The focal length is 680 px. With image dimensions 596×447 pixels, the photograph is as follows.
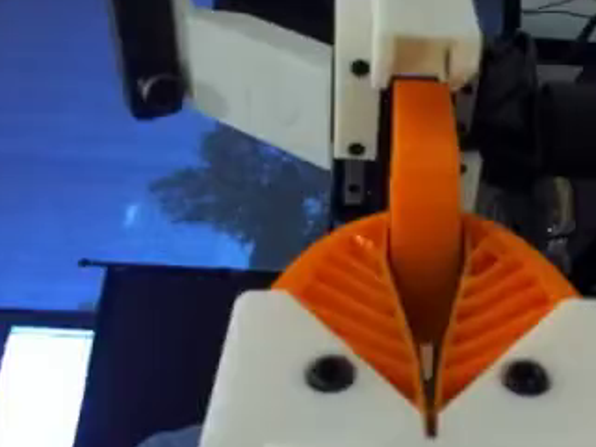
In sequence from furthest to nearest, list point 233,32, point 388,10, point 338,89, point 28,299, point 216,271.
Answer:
point 28,299 → point 216,271 → point 233,32 → point 338,89 → point 388,10

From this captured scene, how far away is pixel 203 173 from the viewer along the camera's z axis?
275.1 cm

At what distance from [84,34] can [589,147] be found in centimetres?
285.9

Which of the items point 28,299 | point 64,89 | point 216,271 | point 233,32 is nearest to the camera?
point 233,32

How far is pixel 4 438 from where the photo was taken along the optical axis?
257.5 centimetres

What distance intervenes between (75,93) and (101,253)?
67.8 cm

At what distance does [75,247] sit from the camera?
2.710m

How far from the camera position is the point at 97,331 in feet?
7.493

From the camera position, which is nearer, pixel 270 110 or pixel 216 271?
pixel 270 110

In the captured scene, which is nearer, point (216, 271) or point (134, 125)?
point (216, 271)

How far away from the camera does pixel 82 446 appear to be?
2193mm

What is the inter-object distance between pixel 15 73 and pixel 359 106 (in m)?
2.929

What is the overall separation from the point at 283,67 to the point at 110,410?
6.817 ft

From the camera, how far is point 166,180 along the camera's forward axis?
9.036 feet

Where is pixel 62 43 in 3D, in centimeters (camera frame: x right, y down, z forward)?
(-94.9, -74.4, 294.5)

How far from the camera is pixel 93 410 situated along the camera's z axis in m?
2.222

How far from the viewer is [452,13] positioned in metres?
0.220

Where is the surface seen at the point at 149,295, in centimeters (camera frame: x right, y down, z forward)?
(-46.4, 22.9, 230.5)

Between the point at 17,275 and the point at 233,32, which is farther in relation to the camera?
the point at 17,275

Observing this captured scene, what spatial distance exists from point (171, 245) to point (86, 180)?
428mm

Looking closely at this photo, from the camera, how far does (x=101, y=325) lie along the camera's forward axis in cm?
229.0

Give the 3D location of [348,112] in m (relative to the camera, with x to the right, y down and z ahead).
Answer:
(0.021, -0.047, 0.283)

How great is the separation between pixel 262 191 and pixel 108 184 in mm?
585
